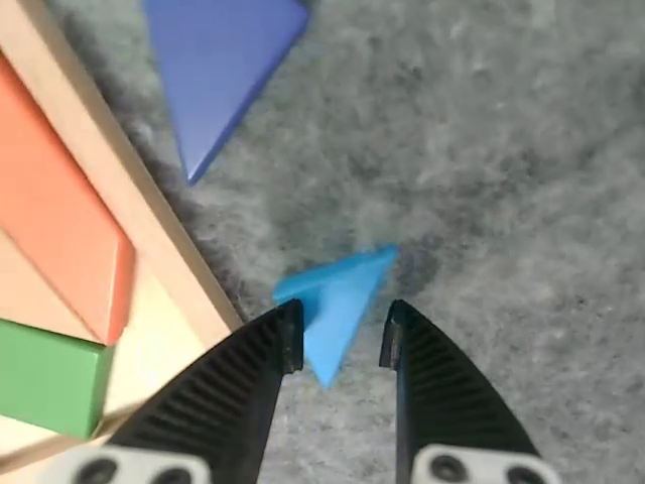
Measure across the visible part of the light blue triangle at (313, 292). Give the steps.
Real span ≈ 2.3 cm
Edge pixels: (285, 278), (361, 317)
Span in the image = sqrt((361 - 285)^2 + (317 - 278)^2) = 85 px
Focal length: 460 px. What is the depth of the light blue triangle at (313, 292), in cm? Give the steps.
Depth = focal length * real span / span in the image = 460 * 2.3 / 85 = 12.4 cm
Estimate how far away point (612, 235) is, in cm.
11.7
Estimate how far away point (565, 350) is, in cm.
13.0
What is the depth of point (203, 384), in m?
0.092
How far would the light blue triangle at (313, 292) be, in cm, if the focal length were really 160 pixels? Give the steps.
Depth = focal length * real span / span in the image = 160 * 2.3 / 85 = 4.3 cm
